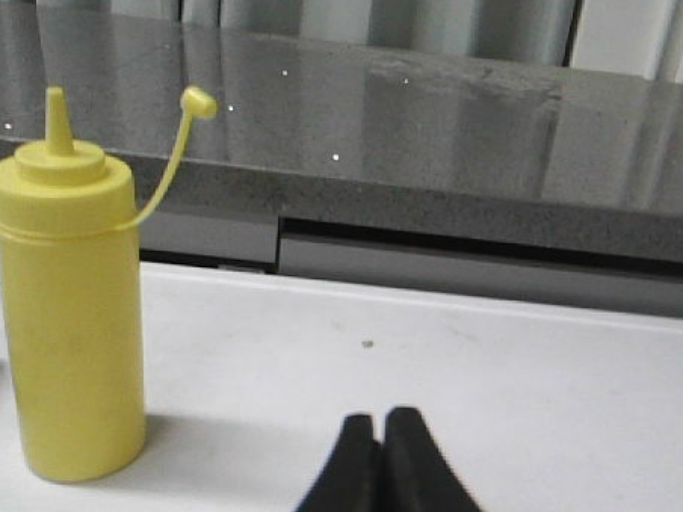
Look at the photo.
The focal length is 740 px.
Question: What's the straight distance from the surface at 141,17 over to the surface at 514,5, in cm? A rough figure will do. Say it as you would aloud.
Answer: Fifty-six centimetres

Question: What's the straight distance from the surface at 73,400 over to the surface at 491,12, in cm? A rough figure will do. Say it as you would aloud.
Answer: Ninety-three centimetres

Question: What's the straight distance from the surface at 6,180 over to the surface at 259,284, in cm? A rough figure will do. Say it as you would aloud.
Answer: Twenty-nine centimetres

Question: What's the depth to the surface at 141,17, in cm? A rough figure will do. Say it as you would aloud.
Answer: One hundred thirteen centimetres

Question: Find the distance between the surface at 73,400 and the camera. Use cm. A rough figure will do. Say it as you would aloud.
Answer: Thirty-seven centimetres

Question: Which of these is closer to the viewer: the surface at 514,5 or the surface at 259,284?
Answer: The surface at 259,284

